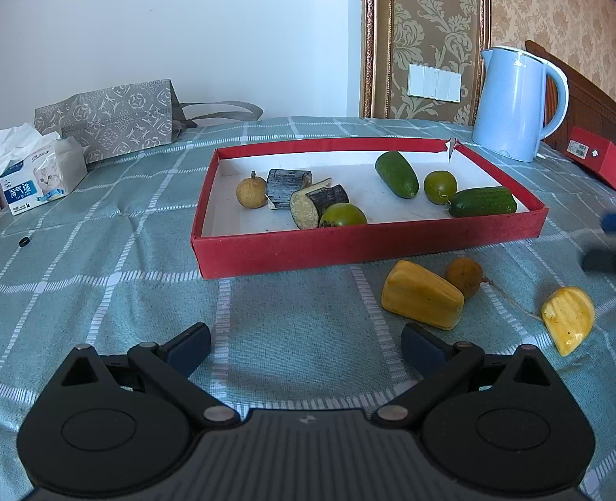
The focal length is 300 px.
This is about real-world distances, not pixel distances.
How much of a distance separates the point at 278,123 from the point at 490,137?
432mm

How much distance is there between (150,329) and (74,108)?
47.1 cm

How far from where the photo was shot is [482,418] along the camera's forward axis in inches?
2.00

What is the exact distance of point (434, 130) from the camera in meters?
0.554

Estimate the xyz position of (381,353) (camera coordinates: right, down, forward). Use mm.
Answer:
(39, 54, 146)

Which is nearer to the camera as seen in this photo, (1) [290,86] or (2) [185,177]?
(2) [185,177]

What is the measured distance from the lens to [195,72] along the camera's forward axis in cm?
62.0

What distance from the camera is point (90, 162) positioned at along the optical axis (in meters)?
0.389

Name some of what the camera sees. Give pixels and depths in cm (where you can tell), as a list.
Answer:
- red box (598, 158)
- brown round fruit (250, 194): 24.8 cm
- grey patterned bag (108, 119): 38.5 cm
- small black ring (23, 242)
- yellow wedge (422, 295): 15.3 cm
- tissue pack (36, 178)

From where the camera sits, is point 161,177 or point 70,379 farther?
point 161,177

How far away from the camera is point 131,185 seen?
325 mm

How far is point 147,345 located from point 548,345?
0.222 metres

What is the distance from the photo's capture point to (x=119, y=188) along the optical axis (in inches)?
12.59

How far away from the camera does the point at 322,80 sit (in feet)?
2.279

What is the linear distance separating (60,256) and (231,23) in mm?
675

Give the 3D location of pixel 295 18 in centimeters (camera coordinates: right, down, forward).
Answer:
(-3.2, -59.2, 58.3)

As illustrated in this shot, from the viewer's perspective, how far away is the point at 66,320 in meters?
0.151
